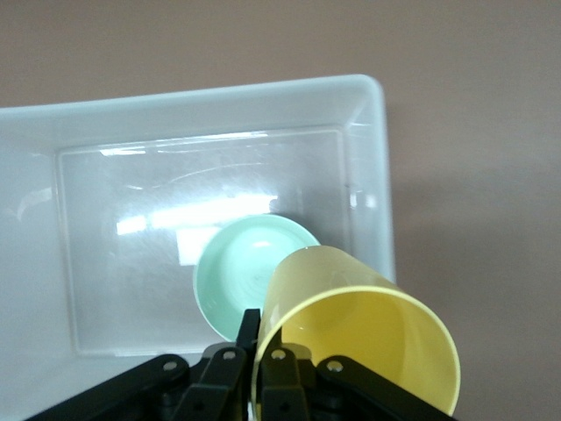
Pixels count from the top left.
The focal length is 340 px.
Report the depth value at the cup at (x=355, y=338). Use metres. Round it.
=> 0.19 metres.
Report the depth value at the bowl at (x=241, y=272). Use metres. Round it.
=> 0.34 metres.
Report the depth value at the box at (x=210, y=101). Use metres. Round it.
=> 0.26 metres.
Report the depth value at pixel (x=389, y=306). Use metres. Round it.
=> 0.17 metres.
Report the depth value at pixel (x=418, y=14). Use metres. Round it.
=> 0.33 metres.
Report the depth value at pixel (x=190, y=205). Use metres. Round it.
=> 0.34 metres.
